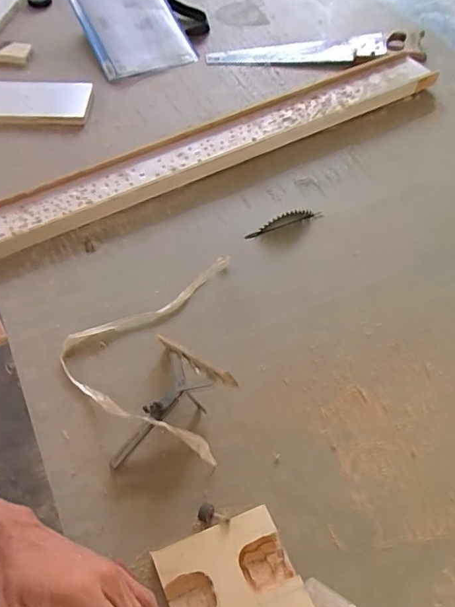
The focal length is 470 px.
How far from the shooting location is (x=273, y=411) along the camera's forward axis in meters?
0.660

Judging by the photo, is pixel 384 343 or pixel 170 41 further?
pixel 170 41

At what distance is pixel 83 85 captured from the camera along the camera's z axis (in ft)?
3.602

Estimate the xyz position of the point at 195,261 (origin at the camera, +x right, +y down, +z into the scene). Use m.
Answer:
(-0.059, -0.066, 0.819)

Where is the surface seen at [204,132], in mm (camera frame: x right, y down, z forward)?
(-52, -333, 990)

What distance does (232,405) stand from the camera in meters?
0.656

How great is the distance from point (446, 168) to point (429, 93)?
24.5 cm

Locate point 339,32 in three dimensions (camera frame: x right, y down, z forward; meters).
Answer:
(0.269, -0.661, 1.288)

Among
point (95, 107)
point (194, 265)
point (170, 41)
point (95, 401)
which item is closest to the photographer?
point (95, 401)

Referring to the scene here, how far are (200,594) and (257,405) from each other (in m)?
0.255

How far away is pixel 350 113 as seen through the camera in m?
1.039

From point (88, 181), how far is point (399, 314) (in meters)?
0.596

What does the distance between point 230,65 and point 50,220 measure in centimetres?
60.3

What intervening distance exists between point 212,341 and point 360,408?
0.238 m

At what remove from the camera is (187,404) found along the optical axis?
652 millimetres

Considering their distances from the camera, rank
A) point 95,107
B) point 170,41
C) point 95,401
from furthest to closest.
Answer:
point 170,41
point 95,107
point 95,401

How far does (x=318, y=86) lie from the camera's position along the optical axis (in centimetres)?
107.2

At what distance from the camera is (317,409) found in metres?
0.663

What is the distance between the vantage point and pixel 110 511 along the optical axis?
0.567 m

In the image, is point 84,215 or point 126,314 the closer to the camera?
point 126,314

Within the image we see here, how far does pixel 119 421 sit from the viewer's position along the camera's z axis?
2.091ft

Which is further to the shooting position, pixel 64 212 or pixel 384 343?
pixel 64 212

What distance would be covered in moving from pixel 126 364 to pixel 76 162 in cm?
58.7
